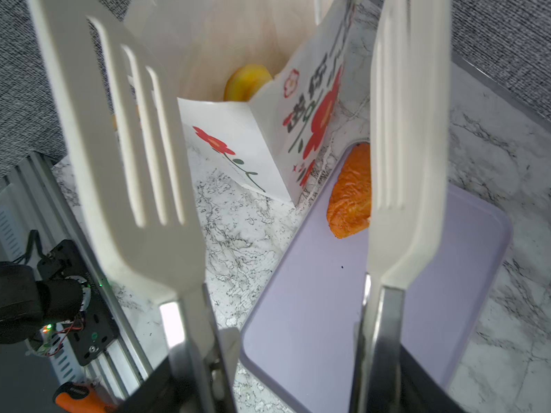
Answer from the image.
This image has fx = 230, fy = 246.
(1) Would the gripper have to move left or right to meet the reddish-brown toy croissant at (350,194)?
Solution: right
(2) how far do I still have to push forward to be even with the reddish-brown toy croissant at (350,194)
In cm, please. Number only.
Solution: 24.4
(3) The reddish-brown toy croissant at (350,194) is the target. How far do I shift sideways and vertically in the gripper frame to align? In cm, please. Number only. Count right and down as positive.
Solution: (9.0, 5.9)
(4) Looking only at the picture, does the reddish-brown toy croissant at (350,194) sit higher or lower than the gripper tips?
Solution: higher
